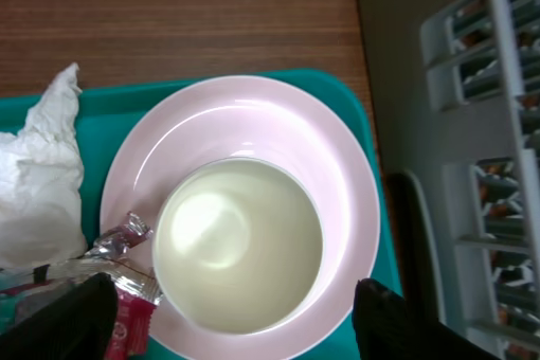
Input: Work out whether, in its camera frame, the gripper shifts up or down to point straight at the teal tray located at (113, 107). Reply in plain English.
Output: Up.
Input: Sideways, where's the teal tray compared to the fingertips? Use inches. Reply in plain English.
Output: Something like 3.1 inches left.
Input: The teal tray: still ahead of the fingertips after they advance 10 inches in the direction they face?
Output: no
